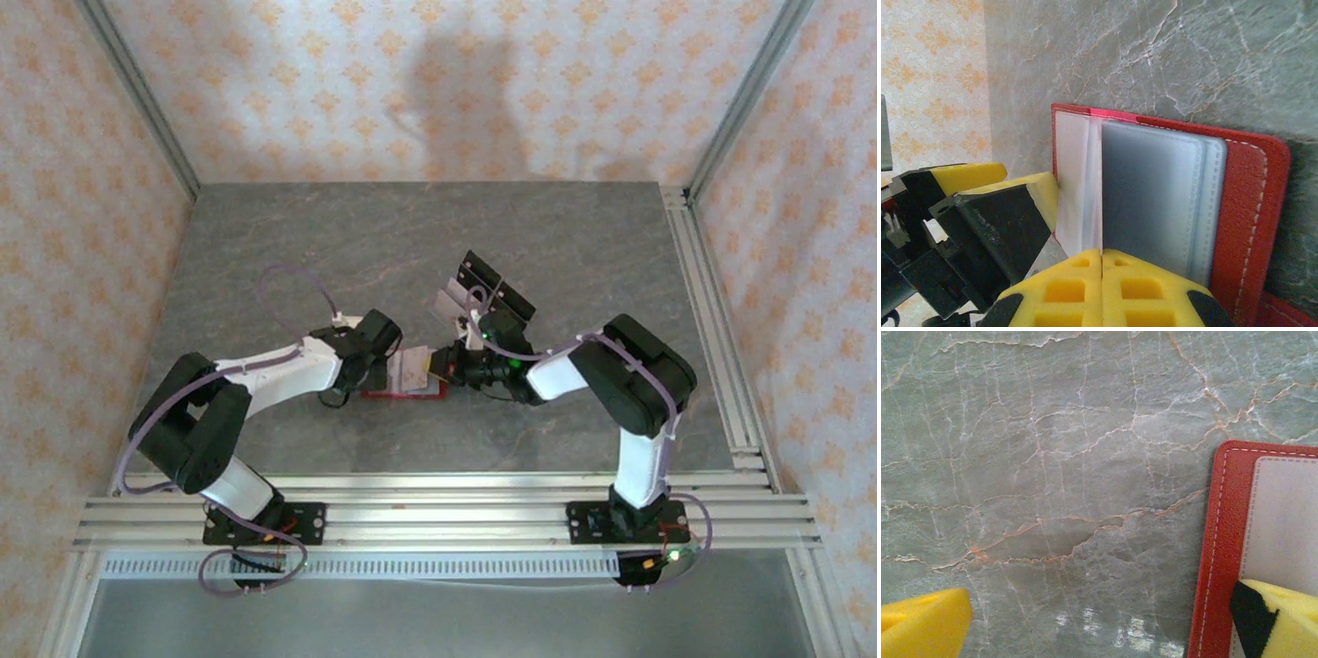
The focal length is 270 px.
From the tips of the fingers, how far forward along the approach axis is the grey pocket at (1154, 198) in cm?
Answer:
Estimated 1.1 centimeters.
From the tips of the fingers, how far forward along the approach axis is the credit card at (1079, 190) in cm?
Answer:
Estimated 6.3 centimeters.
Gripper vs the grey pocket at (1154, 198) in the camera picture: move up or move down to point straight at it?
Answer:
Nudge it up.
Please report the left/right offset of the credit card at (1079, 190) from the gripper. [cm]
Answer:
That's 1.4 centimeters to the left.
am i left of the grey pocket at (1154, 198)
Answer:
yes
